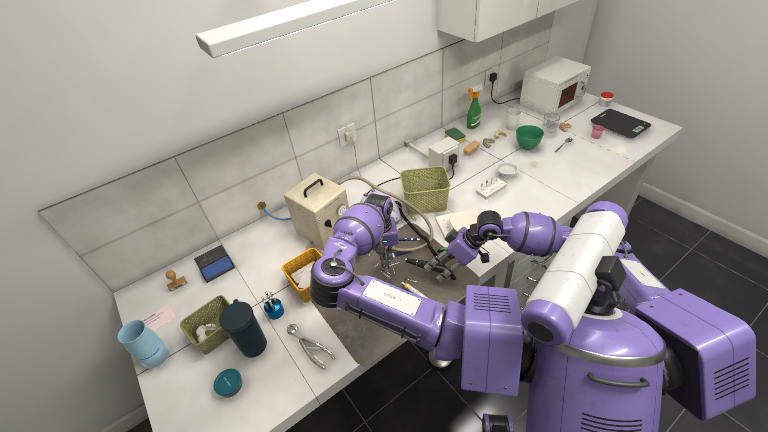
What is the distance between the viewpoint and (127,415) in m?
1.786

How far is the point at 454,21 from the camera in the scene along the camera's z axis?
63.01 inches

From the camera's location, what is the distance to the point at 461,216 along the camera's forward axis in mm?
1490

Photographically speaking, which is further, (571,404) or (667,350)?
(667,350)

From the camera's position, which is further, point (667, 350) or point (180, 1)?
point (180, 1)

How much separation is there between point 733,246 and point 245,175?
8.714ft

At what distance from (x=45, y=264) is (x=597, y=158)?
210.3cm

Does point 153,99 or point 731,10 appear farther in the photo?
point 731,10

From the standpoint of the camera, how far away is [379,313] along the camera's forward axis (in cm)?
86.0

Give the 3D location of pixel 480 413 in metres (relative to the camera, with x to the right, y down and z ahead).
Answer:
(0.423, 0.866, 1.757)

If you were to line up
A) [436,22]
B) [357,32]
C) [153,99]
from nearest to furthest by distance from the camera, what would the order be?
[153,99] < [357,32] < [436,22]

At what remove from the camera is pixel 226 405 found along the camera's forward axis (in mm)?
1113

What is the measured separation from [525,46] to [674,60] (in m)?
0.807

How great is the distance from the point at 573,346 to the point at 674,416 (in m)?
1.468

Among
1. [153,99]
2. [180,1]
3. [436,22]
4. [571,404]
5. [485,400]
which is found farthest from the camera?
[485,400]

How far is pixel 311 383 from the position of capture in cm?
113.8

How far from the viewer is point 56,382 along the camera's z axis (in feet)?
4.918

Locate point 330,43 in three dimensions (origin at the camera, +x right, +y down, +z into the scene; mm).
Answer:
(-193, -624, 1450)

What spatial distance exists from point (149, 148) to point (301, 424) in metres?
1.310

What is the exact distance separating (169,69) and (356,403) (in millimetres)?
1531

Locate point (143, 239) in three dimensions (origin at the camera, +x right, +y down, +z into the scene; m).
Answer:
(-0.842, 0.082, 1.403)

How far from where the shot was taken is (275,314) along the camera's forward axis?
1.284 meters

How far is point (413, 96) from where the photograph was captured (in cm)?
182.2
